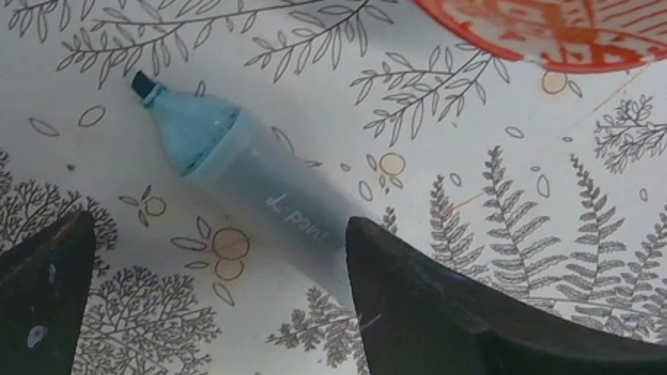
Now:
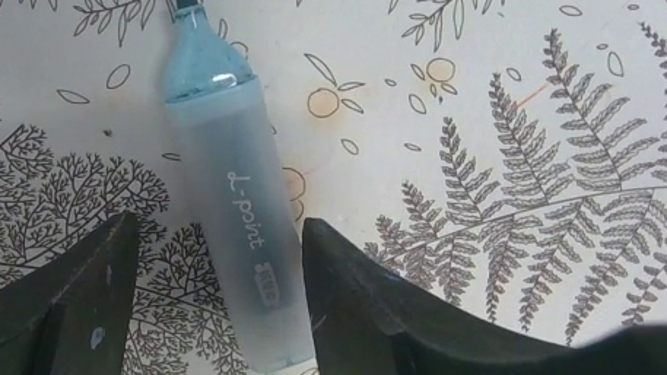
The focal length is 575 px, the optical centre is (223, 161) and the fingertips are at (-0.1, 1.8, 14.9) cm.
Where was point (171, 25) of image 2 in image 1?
[153, 77]
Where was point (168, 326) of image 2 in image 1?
[92, 359]
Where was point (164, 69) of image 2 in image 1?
[137, 117]
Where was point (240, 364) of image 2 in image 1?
out of view
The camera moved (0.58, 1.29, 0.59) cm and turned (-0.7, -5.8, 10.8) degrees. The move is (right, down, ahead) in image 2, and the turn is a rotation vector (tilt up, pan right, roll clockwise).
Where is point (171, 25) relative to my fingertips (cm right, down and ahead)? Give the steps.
Match in image 1: (153, 77)
Lens distortion: small
Corrected for the turn = (153, 77) rotated by (0.7, 5.8, -10.8) degrees = (196, 80)
Parallax in y = 80 − 25 = 55 px
Pixels from centre = 80 − 161 = -81 px
Depth = (focal length × move down − pixels from centre × move ahead) / parallax = (575 × 1.29 − (-81) × 0.59) / 55 = (741.75 − (-47.79)) / 55 = 789.54 / 55 = 14.4 cm
Right of the camera = (x − centre x) × depth / focal length = (171 − 223) × 14.4 / 575 = -1.3 cm
Down from the camera = (y − centre y) × depth / focal length = (25 − 161) × 14.4 / 575 = -3.4 cm
From the fingertips = (right, down, depth) − fingertips = (-1.3, -3.4, 14.4) − (-0.1, 1.8, 14.9) = (-1.2, -5.2, -0.5) cm
Is that point where the fingertips would close? no
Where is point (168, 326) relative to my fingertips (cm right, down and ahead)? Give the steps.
Match in image 1: (92, 359)
Lens distortion: small
Corrected for the turn = (92, 359) rotated by (0.7, 5.8, -10.8) degrees = (190, 364)
Parallax in y = 364 − 326 = 38 px
Pixels from centre = 364 − 161 = 203 px
Depth = (focal length × move down − pixels from centre × move ahead) / parallax = (575 × 1.29 − 203 × 0.59) / 38 = (741.75 − 119.77) / 38 = 621.98 / 38 = 16.4 cm
Right of the camera = (x − centre x) × depth / focal length = (168 − 223) × 16.4 / 575 = -1.6 cm
Down from the camera = (y − centre y) × depth / focal length = (326 − 161) × 16.4 / 575 = 4.7 cm
From the fingertips = (right, down, depth) − fingertips = (-1.6, 4.7, 16.4) − (-0.1, 1.8, 14.9) = (-1.5, 2.9, 1.5) cm
Is that point where the fingertips would close? no
